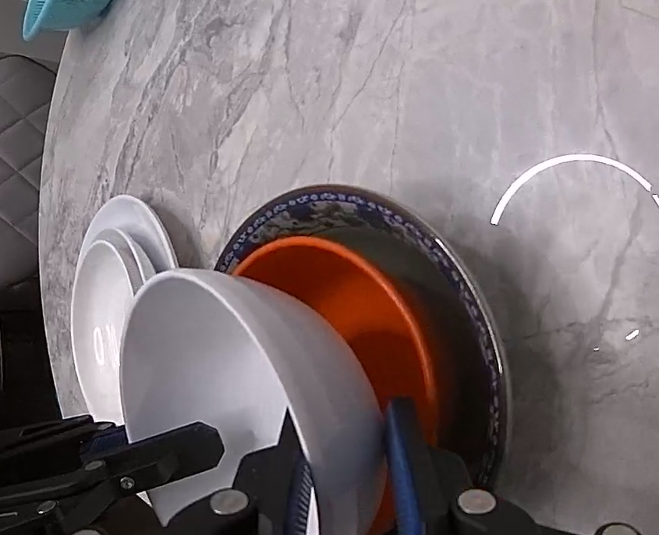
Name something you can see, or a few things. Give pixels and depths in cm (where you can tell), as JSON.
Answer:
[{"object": "blue-patterned plate", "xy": [468, 312], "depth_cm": 12.9}, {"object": "orange bowl", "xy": [366, 312]}, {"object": "white bowl", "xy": [219, 365], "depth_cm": 17.2}]

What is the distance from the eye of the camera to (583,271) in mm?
150

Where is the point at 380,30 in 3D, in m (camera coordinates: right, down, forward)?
(0.024, -0.116, 0.212)

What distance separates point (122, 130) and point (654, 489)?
46.7 cm

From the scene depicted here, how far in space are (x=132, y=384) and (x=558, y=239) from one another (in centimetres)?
16.4

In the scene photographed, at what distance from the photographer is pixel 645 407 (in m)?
0.132

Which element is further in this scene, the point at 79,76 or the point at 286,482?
the point at 79,76

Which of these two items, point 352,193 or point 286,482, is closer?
point 286,482

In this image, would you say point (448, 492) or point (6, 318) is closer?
point (448, 492)

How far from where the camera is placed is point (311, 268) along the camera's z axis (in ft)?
0.552

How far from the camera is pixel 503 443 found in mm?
119

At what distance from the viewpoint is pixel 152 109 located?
1.200 feet

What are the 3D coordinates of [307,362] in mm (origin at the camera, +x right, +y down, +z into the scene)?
(-5, 21, 104)

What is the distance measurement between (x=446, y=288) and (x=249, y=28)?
235 mm

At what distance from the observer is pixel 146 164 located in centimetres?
36.7

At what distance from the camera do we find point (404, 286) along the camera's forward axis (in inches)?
5.48

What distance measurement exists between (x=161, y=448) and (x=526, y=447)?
0.135 m

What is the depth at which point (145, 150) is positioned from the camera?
14.54 inches
